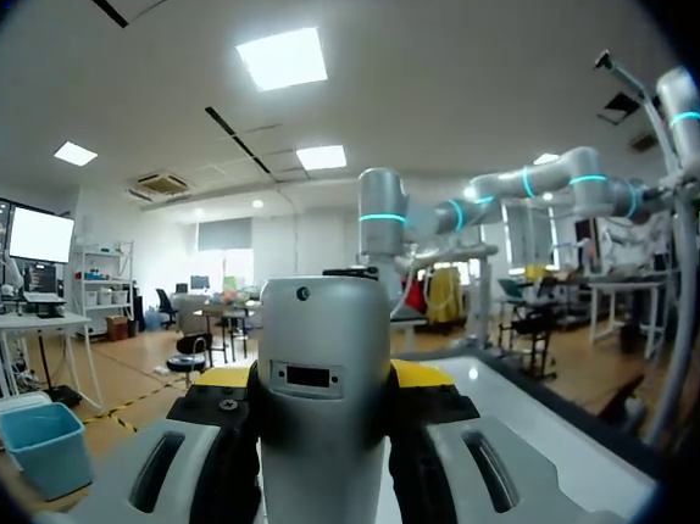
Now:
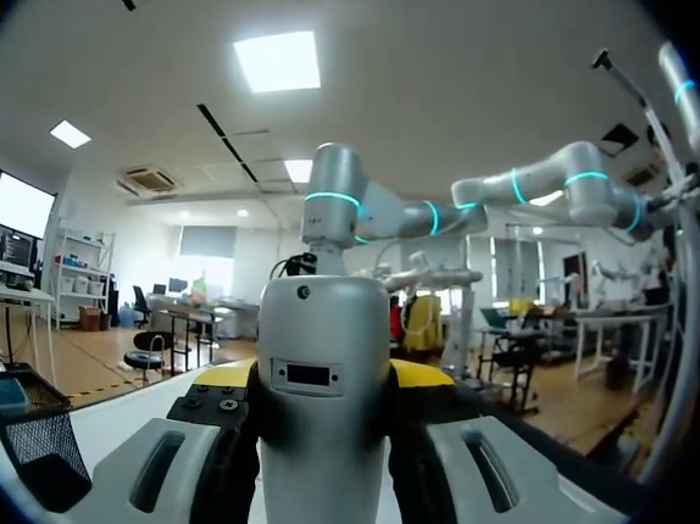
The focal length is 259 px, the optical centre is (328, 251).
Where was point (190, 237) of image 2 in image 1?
[207, 232]
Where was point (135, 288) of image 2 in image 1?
[159, 290]
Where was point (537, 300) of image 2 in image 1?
[551, 265]
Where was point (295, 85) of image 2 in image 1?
[302, 80]
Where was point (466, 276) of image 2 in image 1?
[483, 250]
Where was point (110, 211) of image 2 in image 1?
[124, 219]
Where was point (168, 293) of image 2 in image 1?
[191, 290]
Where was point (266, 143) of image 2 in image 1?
[277, 136]
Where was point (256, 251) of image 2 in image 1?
[274, 239]
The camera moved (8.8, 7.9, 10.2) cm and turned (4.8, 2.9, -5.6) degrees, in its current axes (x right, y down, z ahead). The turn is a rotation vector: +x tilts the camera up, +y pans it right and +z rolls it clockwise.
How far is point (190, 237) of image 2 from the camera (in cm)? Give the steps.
Same point in image 1: (207, 232)
Lens distortion: too large to triangulate
Depth ~ 508.7 cm
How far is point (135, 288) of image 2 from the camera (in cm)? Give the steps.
Same point in image 1: (159, 290)
Lens distortion: too large to triangulate
Depth ~ 410.7 cm
